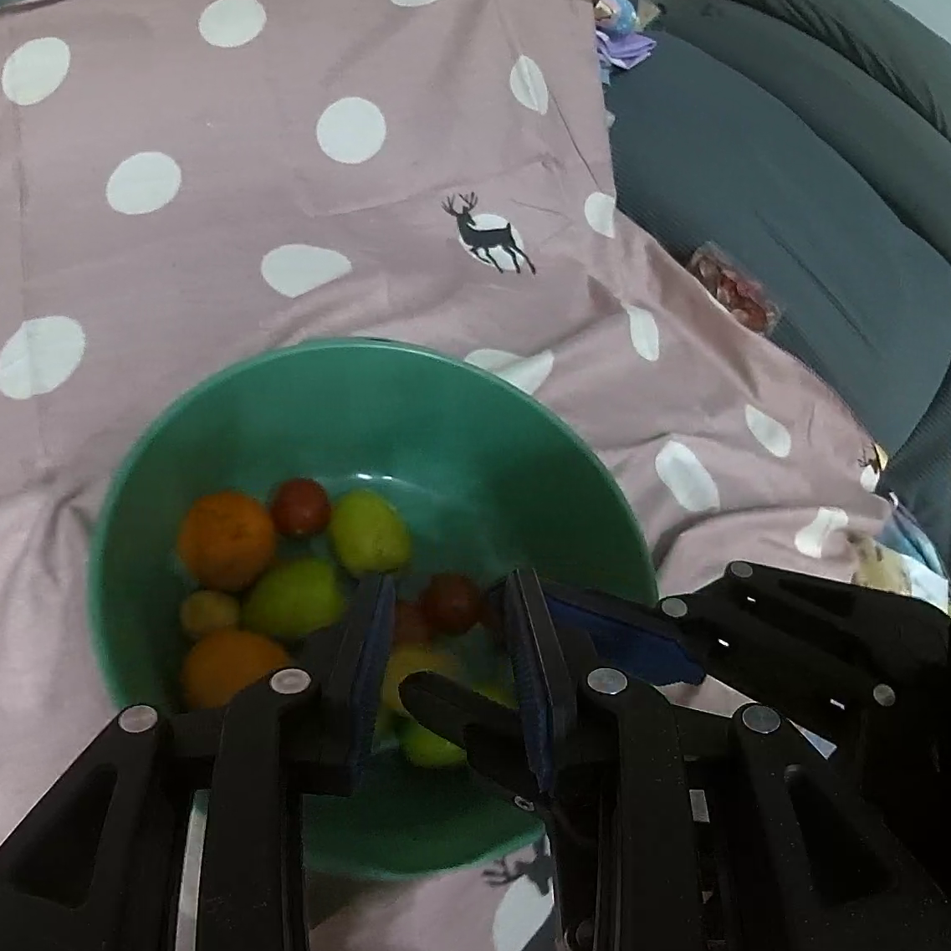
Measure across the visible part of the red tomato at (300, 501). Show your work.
True size ≈ 2.7 cm
Edge pixels: (300, 478), (300, 537)
Apparent size = 537 - 478 = 59 px
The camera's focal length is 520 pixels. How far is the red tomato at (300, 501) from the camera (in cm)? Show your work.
Depth = focal length · true size / apparent size = 520 · 2.7 / 59 = 23.8 cm
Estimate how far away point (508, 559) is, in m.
0.26
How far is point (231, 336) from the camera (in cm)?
29.6
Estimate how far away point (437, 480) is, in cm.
26.3
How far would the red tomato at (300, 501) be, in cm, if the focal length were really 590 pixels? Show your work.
Depth = focal length · true size / apparent size = 590 · 2.7 / 59 = 27.0 cm
